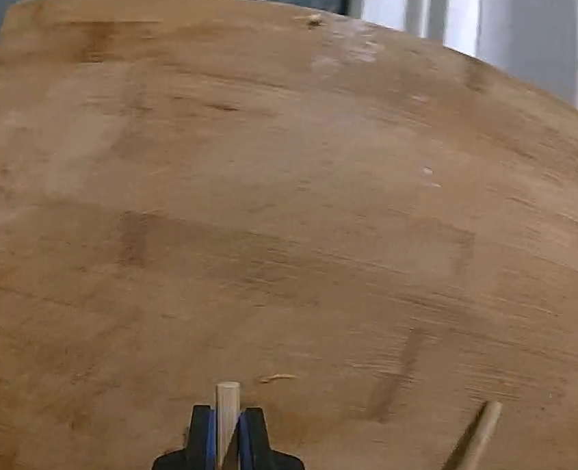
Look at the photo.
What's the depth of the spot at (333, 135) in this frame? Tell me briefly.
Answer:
The estimated depth of the spot at (333, 135) from the camera is 16.8 cm.
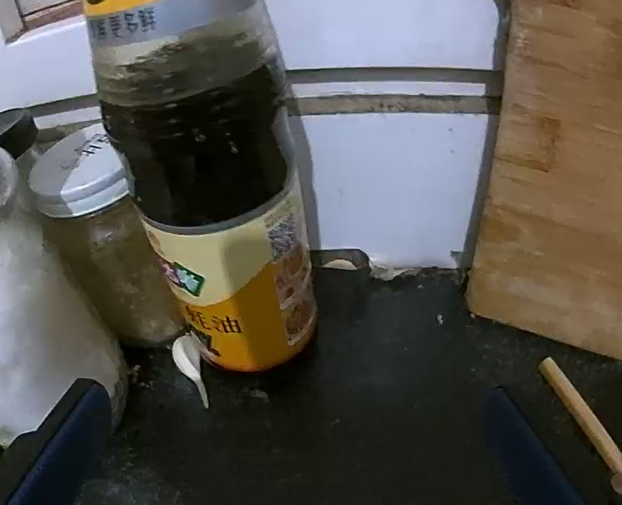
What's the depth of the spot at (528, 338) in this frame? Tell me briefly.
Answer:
The estimated depth of the spot at (528, 338) from the camera is 20.7 cm.
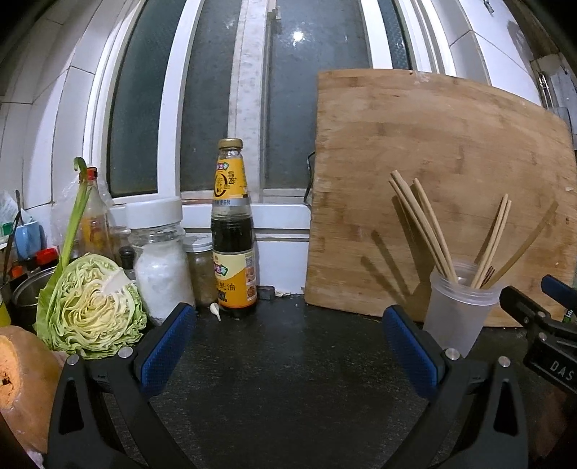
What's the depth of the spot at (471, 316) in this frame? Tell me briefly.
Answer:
The estimated depth of the spot at (471, 316) from the camera is 15.5 cm.
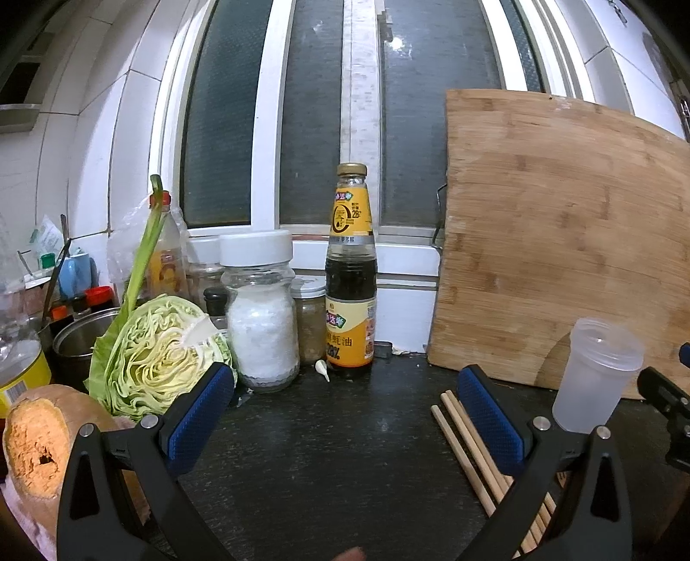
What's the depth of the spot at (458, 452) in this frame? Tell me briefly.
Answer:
The estimated depth of the spot at (458, 452) from the camera is 17.8 cm.
